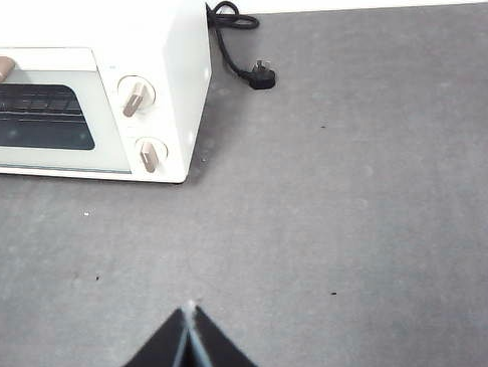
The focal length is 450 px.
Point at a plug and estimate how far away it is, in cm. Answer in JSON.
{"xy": [260, 78], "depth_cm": 64.1}
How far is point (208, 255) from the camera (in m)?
0.49
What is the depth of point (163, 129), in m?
0.46
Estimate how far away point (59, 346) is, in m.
0.45
